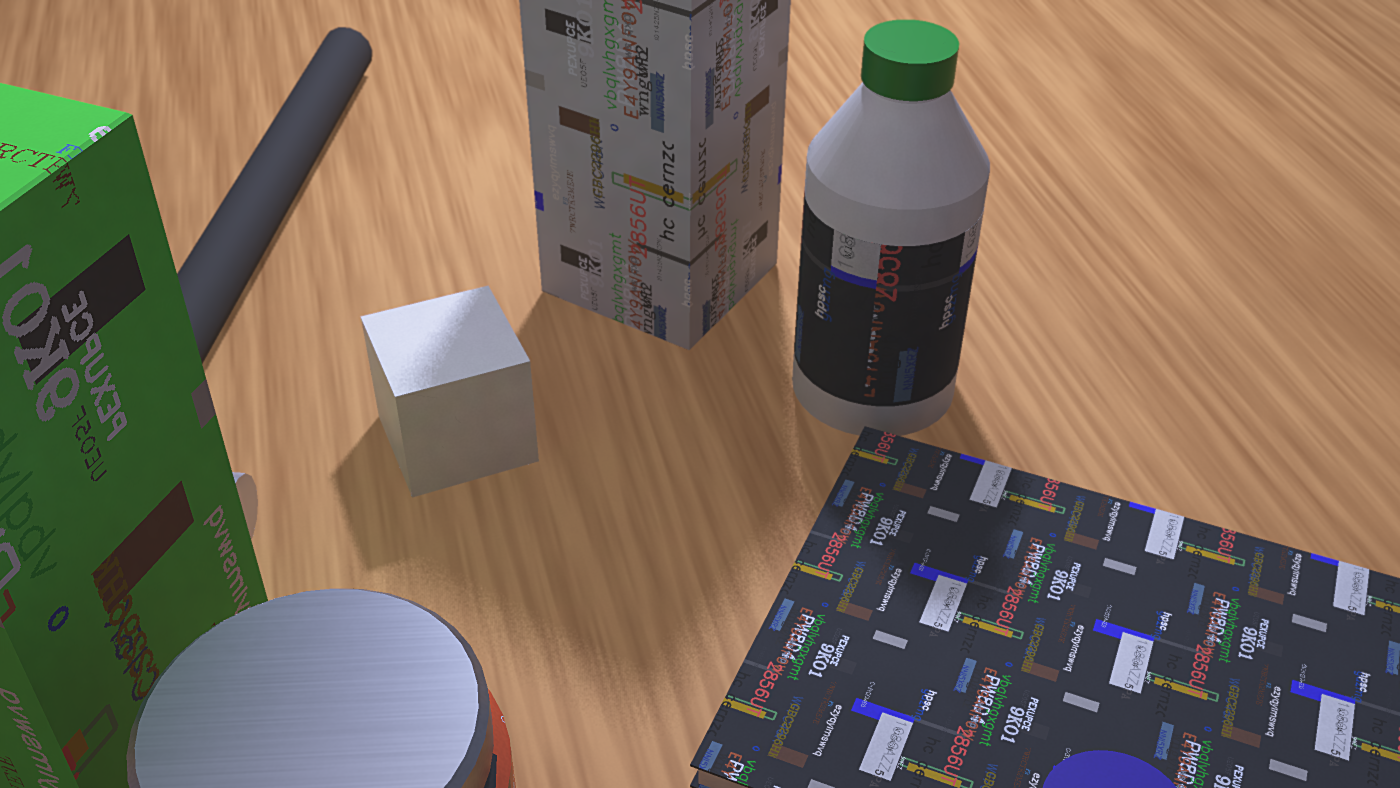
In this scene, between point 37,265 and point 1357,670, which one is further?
point 1357,670

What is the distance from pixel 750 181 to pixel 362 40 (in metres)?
0.259

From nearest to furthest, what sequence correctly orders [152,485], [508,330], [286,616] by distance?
[286,616], [152,485], [508,330]

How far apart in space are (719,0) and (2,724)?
0.306 metres

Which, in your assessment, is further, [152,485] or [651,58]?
[651,58]

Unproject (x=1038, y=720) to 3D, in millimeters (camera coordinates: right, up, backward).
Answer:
(98, -94, -419)

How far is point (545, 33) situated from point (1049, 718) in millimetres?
285

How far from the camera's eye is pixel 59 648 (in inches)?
12.70

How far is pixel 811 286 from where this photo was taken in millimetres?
503

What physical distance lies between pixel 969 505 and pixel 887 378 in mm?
54

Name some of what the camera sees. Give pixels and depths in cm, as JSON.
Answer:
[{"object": "bottle", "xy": [889, 239], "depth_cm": 47.1}]

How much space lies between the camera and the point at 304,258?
0.608 metres

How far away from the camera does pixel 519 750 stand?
1.388 ft

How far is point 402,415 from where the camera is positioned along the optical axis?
47.7cm

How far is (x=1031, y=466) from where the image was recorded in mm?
516

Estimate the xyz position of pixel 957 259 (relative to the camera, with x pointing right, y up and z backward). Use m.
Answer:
(0.086, 0.045, -0.484)

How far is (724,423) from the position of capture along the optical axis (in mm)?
532

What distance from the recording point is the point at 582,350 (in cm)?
56.3
